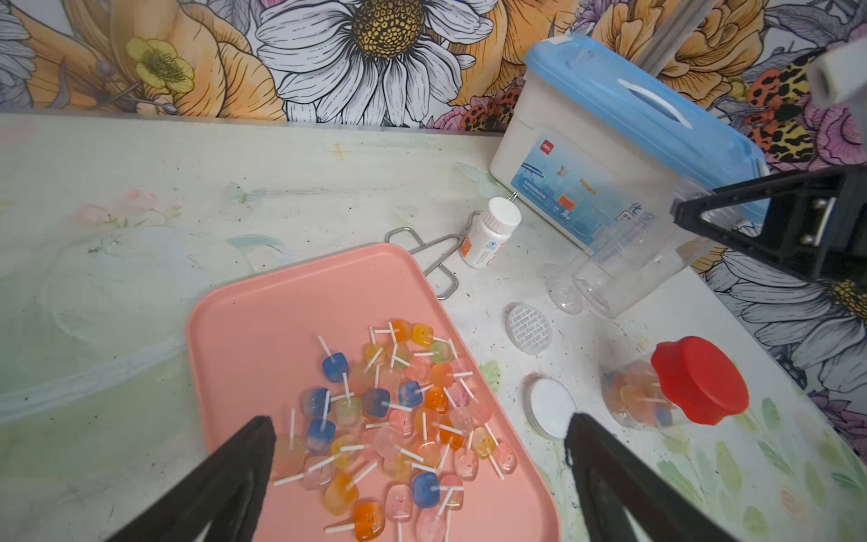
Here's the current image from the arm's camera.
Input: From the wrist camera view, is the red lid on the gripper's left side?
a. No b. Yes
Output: a
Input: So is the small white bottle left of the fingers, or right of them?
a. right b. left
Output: a
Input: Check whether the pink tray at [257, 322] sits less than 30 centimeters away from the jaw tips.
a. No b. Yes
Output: b
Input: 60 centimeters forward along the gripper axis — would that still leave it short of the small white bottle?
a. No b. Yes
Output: a
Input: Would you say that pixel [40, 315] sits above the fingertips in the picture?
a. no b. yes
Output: b
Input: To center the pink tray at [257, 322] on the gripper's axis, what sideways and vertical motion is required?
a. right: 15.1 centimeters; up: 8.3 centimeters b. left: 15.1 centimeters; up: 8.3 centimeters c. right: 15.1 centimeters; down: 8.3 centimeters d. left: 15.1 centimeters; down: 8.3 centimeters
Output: d
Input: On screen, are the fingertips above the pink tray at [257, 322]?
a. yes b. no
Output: b
